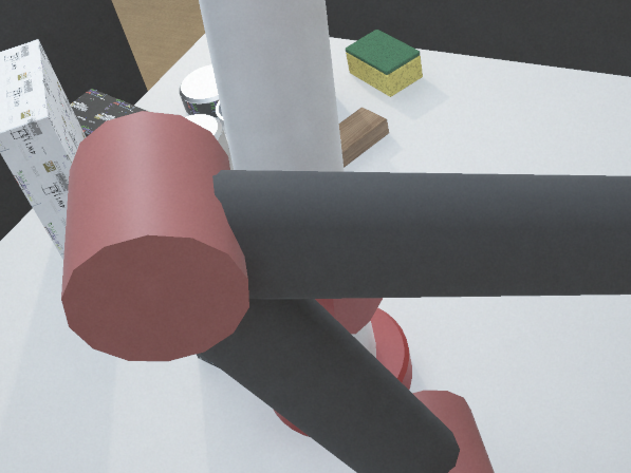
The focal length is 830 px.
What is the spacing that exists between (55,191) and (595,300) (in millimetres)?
543

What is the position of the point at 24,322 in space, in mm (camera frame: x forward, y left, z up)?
(908, 319, -95)

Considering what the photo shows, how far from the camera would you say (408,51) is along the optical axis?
106.0 cm

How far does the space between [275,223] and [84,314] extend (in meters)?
0.082

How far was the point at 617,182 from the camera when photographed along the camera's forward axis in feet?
1.239

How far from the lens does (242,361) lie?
0.374m

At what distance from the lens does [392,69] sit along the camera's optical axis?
1041 millimetres

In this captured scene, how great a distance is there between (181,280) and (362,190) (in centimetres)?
8.5

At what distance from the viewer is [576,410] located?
2.338ft

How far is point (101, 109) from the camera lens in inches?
40.59

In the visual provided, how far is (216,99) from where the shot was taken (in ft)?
3.551

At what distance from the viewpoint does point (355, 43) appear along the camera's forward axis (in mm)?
1094

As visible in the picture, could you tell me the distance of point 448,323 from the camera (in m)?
0.801

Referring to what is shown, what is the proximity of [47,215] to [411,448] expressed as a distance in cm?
54.5

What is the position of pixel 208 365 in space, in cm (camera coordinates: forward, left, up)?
(81.9, 10.5, -12.7)

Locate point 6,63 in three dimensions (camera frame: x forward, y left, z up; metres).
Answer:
(0.880, 0.329, 0.184)

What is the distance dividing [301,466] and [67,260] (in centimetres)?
45.4
